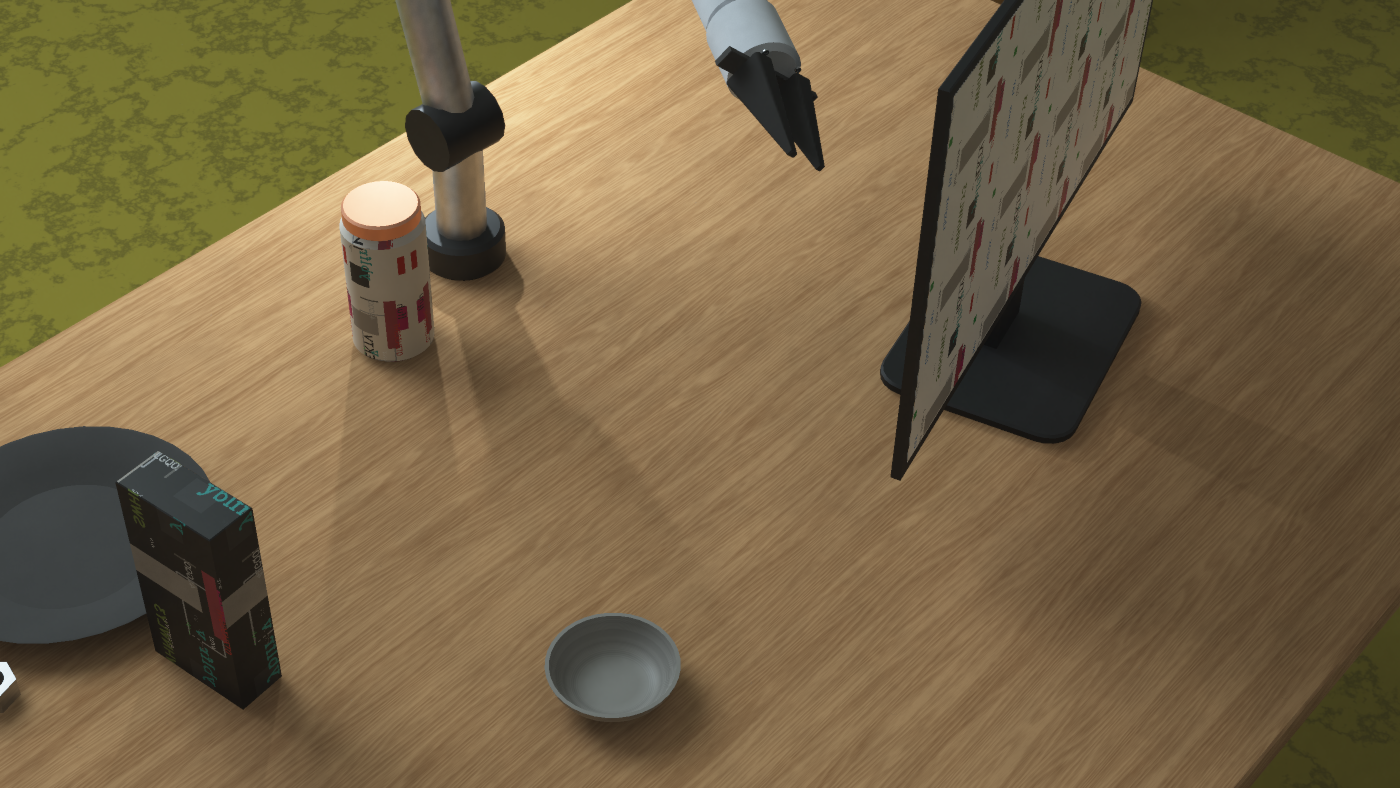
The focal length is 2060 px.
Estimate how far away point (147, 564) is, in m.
1.403
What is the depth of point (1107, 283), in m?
1.797
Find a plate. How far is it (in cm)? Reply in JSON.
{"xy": [70, 532], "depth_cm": 155.7}
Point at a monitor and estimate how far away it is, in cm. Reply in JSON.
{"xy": [1000, 219], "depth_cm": 153.2}
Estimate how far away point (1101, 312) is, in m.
1.768
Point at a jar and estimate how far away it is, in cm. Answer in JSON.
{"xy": [387, 271], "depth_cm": 164.1}
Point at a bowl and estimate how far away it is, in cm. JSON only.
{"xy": [612, 666], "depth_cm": 147.4}
